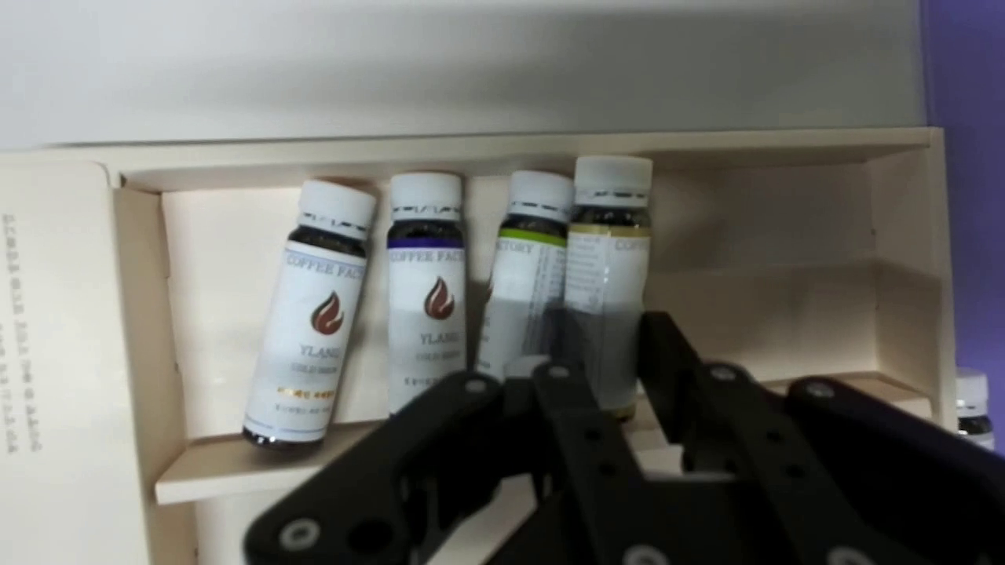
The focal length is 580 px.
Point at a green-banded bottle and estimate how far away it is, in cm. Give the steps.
Pixel: (522, 267)
Opposite edges: (491, 270), (563, 282)
Span in pixels = √((563 − 491)² + (282 − 270)²) = 73 px
Actual span ≈ 2.2 cm
Distance = focal length × actual span / span in pixels = 580 × 2.2 / 73 = 17.5 cm
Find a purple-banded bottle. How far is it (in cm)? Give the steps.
Pixel: (425, 298)
Opposite edges: (388, 294), (465, 293)
Span in pixels = √((465 − 388)² + (294 − 293)²) = 77 px
Actual span ≈ 2.3 cm
Distance = focal length × actual span / span in pixels = 580 × 2.3 / 77 = 17.3 cm
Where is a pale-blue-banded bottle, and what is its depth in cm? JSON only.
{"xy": [306, 338], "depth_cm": 16.7}
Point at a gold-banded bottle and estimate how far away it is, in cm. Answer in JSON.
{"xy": [612, 267], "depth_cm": 15.8}
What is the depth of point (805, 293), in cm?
21.2
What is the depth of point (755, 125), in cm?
20.8
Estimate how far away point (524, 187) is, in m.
0.176
